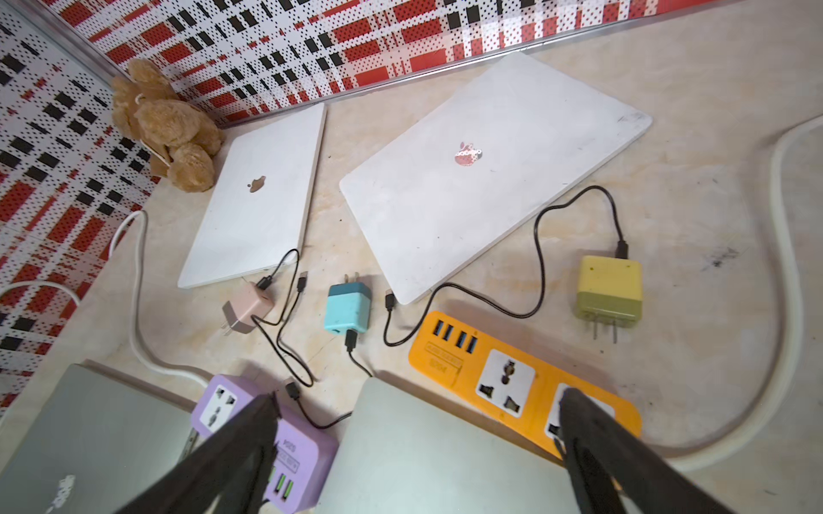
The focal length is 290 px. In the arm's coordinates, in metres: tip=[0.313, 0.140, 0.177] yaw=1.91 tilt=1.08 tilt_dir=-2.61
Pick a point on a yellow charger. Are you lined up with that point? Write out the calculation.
Yellow charger: at (609, 291)
Going straight down, the gripper lands at: (483, 441)
Gap right in the picture ≈ 0.109 m
Gap up in the picture ≈ 0.091 m
Picture right, in the arm's axes = (cos(yaw), sin(yaw)) = (cos(1.91), sin(1.91)) = (-0.333, 0.943)
Picture up, in the arm's axes = (-sin(yaw), cos(yaw)) = (-0.943, -0.333)
Move = gap right × picture right + gap up × picture up = 0.109 × (-0.333, 0.943) + 0.091 × (-0.943, -0.333) = (-0.122, 0.072) m
Goal = tip + move = (0.313, 0.140) + (-0.122, 0.072) = (0.191, 0.212) m
Distance to move = √((-0.122)² + 0.072²) = 0.142 m
Lined up (within 0.02 m)? 0.142 ≥ 0.02, so no
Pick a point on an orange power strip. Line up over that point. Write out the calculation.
Orange power strip: at (450, 351)
Going straight down, the gripper lands at: (483, 441)
Gap right in the picture ≈ -0.018 m
Gap up in the picture ≈ 0.058 m
Picture right, in the arm's axes = (cos(yaw), sin(yaw)) = (cos(1.91), sin(1.91)) = (-0.333, 0.943)
Picture up, in the arm's axes = (-sin(yaw), cos(yaw)) = (-0.943, -0.333)
Move = gap right × picture right + gap up × picture up = -0.018 × (-0.333, 0.943) + 0.058 × (-0.943, -0.333) = (-0.049, -0.036) m
Goal = tip + move = (0.313, 0.140) + (-0.049, -0.036) = (0.264, 0.104) m
Distance to move = √((-0.049)² + (-0.036)²) = 0.061 m
Lined up before moving (within 0.02 m)? 0.061 ≥ 0.02, so no
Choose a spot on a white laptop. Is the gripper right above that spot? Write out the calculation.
White laptop: at (480, 178)
Going straight down, the gripper lands at: (483, 441)
Gap right in the picture ≈ 0.027 m
Gap up in the picture ≈ 0.239 m
Picture right, in the arm's axes = (cos(yaw), sin(yaw)) = (cos(1.91), sin(1.91)) = (-0.333, 0.943)
Picture up, in the arm's axes = (-sin(yaw), cos(yaw)) = (-0.943, -0.333)
Move = gap right × picture right + gap up × picture up = 0.027 × (-0.333, 0.943) + 0.239 × (-0.943, -0.333) = (-0.234, -0.054) m
Goal = tip + move = (0.313, 0.140) + (-0.234, -0.054) = (0.079, 0.086) m
Distance to move = √((-0.234)² + (-0.054)²) = 0.240 m
Lined up (within 0.02 m)? 0.240 ≥ 0.02, so no
